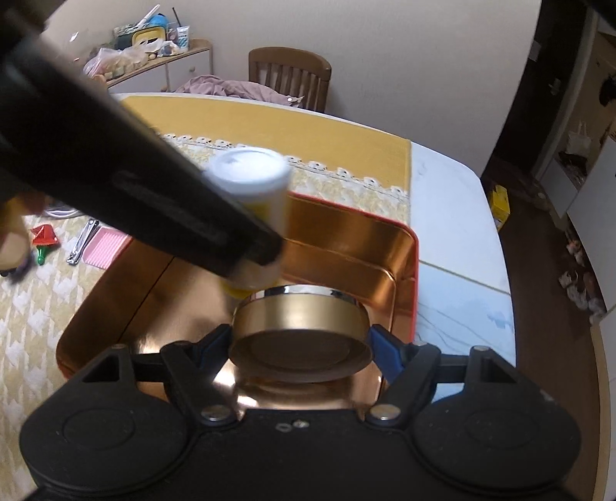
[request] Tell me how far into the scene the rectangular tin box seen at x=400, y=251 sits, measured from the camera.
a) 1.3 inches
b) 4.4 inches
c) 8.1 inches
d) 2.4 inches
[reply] c
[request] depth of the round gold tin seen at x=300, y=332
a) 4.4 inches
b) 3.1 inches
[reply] a
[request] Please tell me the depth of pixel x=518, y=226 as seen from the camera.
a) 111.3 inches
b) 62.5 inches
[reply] b
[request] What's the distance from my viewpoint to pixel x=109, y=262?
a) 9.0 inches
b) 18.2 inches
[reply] a
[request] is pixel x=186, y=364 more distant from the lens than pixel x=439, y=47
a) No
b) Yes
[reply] a
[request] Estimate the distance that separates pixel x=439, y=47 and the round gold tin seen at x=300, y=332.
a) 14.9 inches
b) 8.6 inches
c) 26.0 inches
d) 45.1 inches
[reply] d
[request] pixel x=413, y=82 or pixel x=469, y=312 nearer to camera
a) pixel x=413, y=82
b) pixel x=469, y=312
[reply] b
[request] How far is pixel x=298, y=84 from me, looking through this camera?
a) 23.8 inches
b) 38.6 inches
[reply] b
